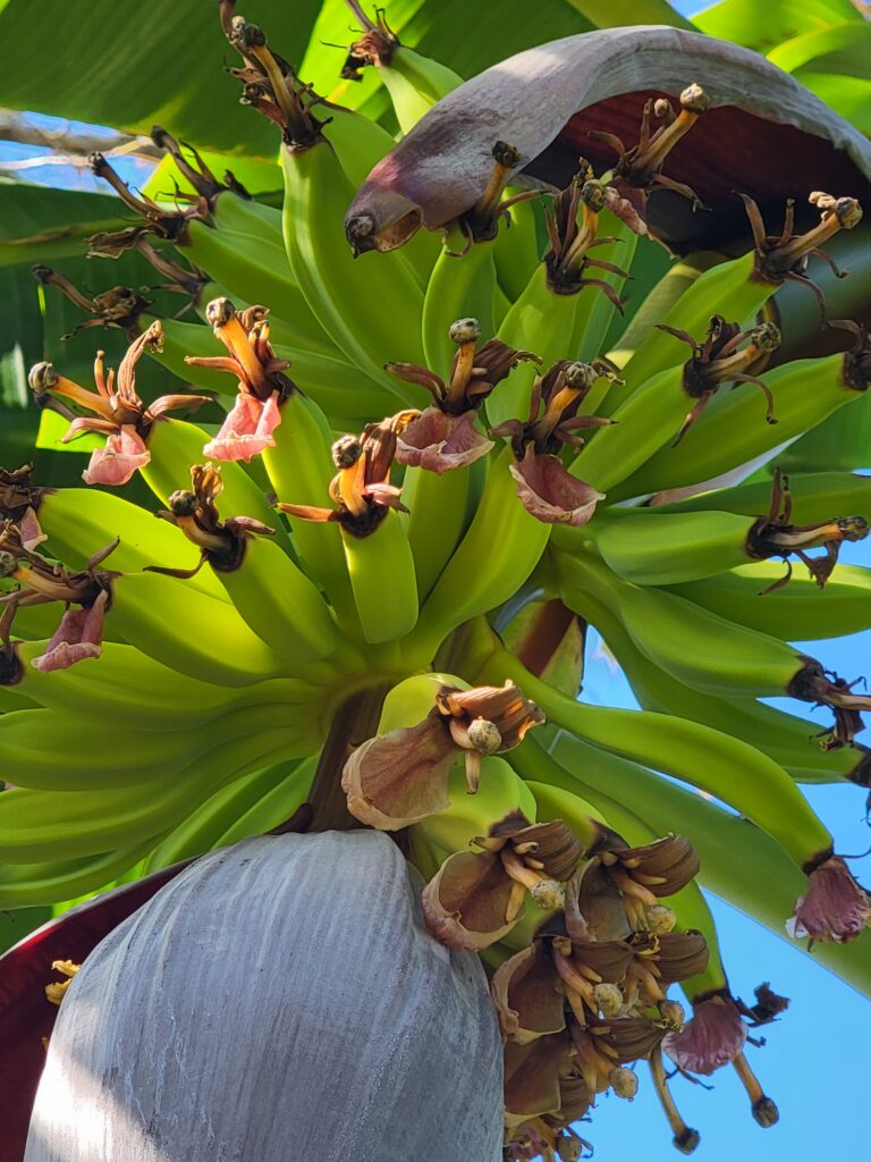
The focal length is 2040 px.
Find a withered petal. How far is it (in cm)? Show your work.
Pixel: (399, 775)
Edges: (352, 814), (449, 738)
Size in pixels = √((449 − 352)² + (814 − 738)²) = 123 px
True size ≈ 3.8 cm
Depth = focal length × true size ÷ size in pixels = 2040 × 3.8 ÷ 123 = 63.0 cm
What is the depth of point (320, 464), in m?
0.699
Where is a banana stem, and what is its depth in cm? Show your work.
Pixel: (338, 754)
Edges: (319, 830), (369, 687)
Size in pixels = √((369 − 319)² + (830 − 687)²) = 151 px
True size ≈ 5.2 cm
Depth = focal length × true size ÷ size in pixels = 2040 × 5.2 ÷ 151 = 70.3 cm
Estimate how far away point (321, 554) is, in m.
0.705
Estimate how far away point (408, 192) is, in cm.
63.6
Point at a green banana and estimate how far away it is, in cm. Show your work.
Pixel: (683, 759)
Edges: (488, 662), (829, 835)
Size in pixels = √((829 − 488)² + (835 − 662)²) = 382 px
True size ≈ 13.1 cm
Depth = focal length × true size ÷ size in pixels = 2040 × 13.1 ÷ 382 = 70.0 cm
